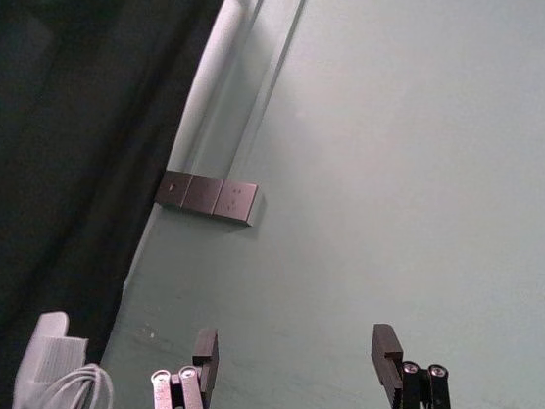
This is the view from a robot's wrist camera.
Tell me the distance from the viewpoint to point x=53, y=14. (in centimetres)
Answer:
Approx. 76.1 cm.
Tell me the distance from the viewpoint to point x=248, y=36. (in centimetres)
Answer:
Approx. 107.6 cm.
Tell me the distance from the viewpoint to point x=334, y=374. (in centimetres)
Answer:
Approx. 70.2 cm.
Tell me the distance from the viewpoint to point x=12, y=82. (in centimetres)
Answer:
Approx. 71.7 cm.
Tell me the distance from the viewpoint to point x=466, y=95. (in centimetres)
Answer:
Approx. 80.0 cm.
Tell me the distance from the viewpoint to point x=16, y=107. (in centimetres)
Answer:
Approx. 72.8 cm.
